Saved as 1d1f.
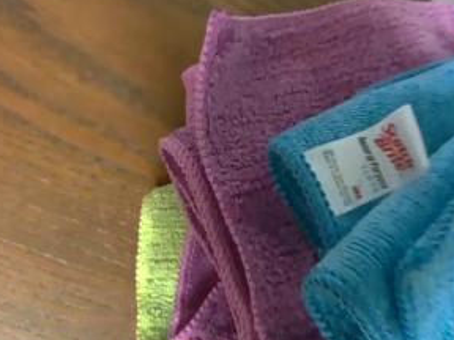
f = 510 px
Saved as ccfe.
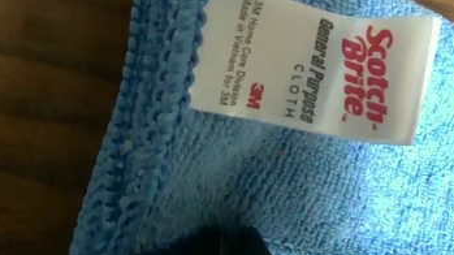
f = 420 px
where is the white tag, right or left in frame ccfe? Right
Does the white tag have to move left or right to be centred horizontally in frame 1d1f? Left
